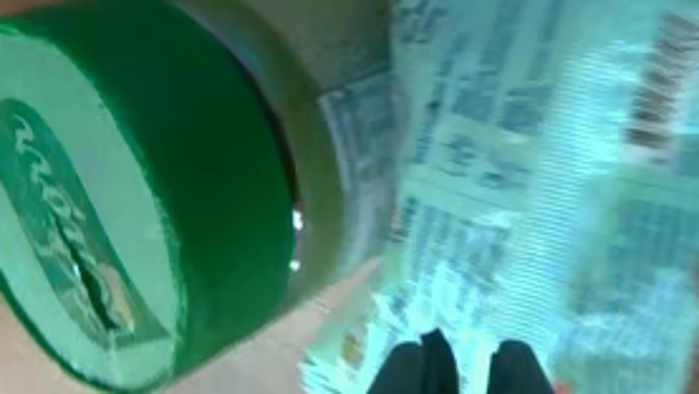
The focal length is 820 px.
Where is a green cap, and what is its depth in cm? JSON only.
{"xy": [117, 162], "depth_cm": 11.9}
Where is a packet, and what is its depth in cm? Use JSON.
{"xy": [604, 56], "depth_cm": 12.9}
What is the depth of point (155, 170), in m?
0.118
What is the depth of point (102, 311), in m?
0.133
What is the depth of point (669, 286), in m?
0.141
